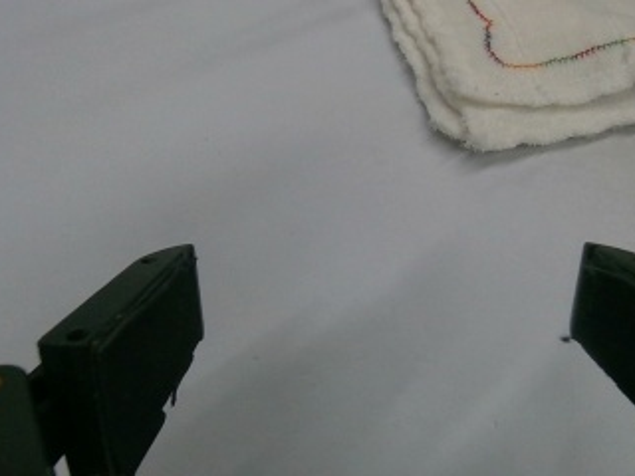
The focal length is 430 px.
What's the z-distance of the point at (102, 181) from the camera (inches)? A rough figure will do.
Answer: 7 inches
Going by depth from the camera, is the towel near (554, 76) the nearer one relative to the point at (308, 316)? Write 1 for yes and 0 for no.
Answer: 0
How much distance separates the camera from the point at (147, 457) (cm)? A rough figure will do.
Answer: 12 centimetres
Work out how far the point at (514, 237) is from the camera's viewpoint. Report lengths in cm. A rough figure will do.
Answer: 16 centimetres
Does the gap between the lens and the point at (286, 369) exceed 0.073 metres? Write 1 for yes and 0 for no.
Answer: 1
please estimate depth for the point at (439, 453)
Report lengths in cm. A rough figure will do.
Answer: 12 centimetres
